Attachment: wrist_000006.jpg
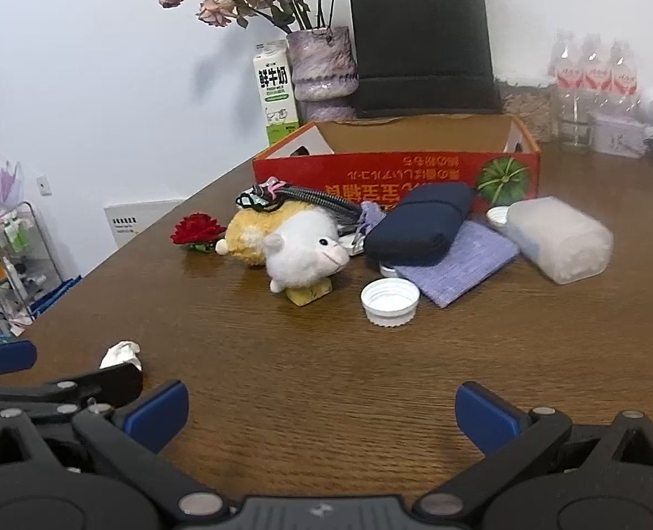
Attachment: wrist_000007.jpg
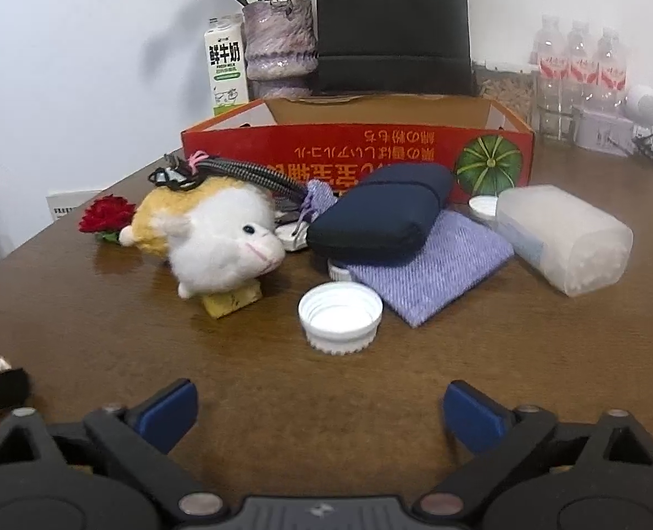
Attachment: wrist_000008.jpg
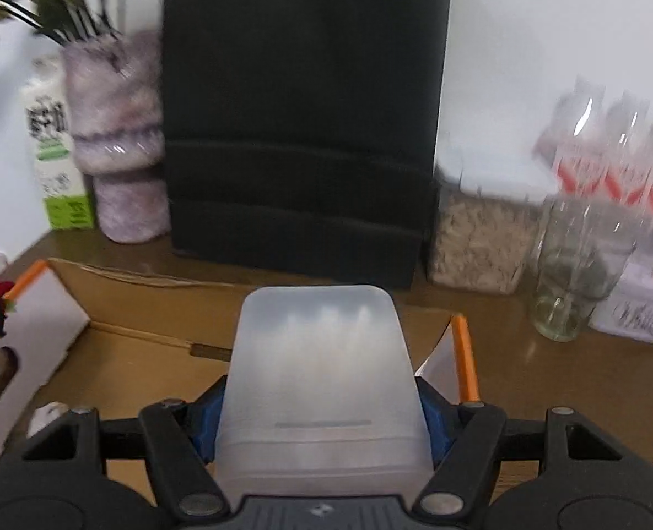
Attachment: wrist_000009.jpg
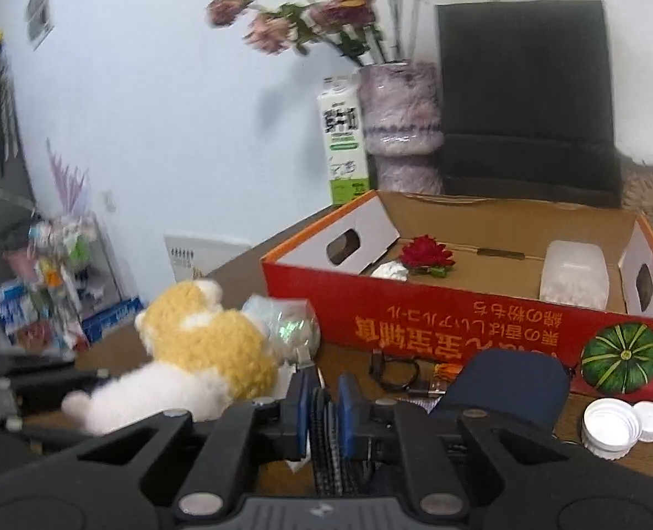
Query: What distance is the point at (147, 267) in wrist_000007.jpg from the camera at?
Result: 0.296 meters.
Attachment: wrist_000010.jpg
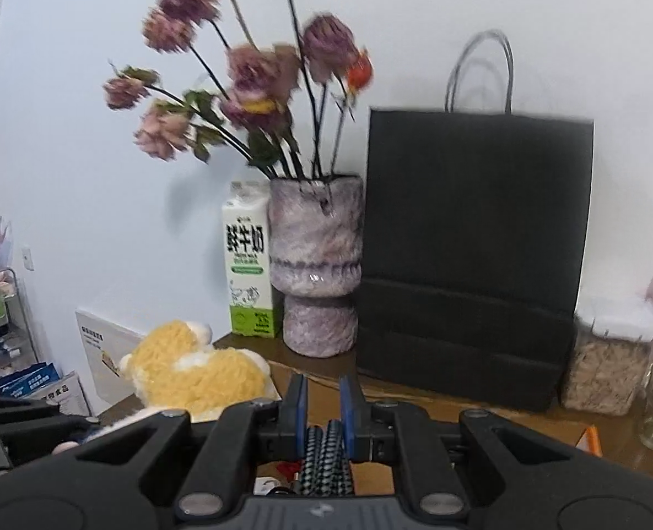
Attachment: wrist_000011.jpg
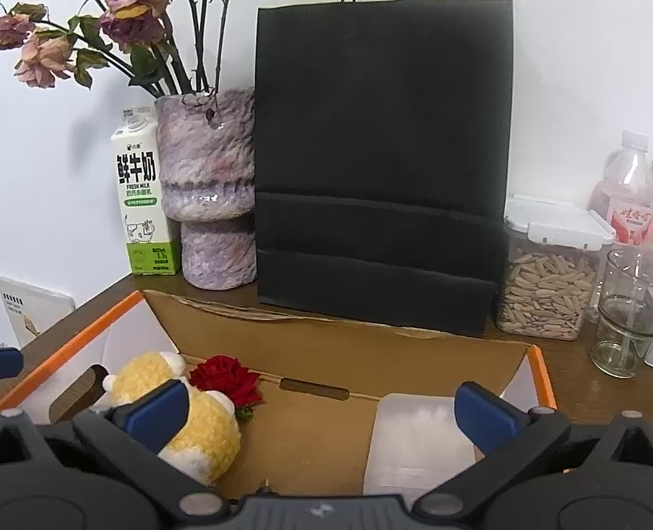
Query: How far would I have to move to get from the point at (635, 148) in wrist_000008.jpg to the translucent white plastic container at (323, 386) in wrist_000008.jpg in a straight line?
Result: 0.446 meters.
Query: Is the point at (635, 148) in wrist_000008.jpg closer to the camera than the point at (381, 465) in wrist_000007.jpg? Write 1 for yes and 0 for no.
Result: 0
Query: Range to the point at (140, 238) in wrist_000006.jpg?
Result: 0.534 meters.
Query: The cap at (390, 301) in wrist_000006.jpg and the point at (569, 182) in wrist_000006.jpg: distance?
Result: 0.387 meters.
